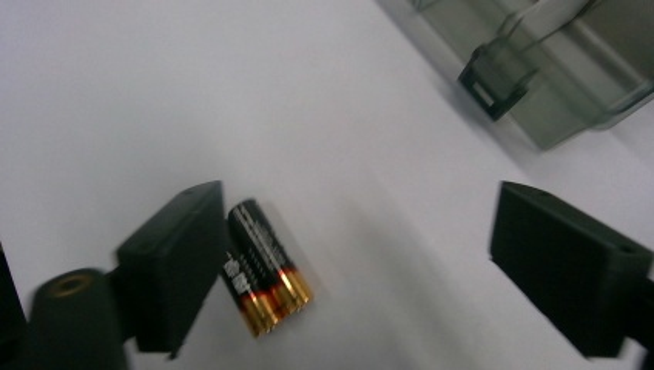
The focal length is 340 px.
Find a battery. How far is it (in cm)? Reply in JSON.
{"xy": [259, 245], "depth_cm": 13.4}
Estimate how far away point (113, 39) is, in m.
0.182
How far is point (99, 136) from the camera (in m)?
0.168
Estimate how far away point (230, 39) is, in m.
0.179
